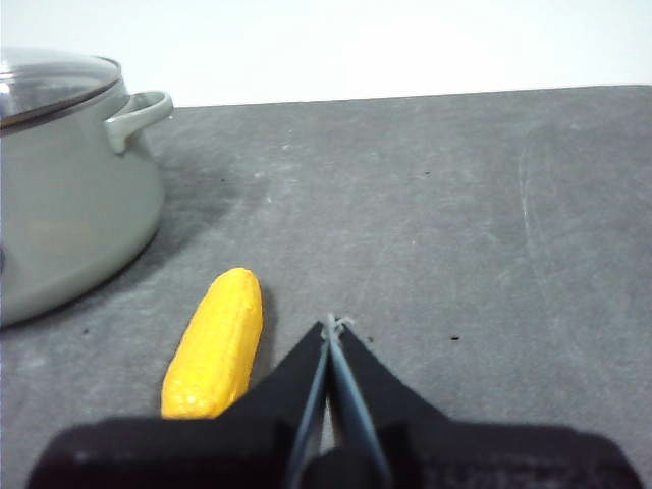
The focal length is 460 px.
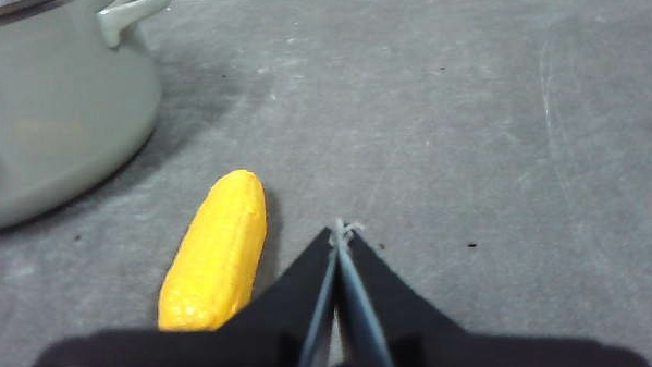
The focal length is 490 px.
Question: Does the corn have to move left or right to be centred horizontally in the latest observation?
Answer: right

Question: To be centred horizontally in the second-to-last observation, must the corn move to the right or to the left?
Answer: right

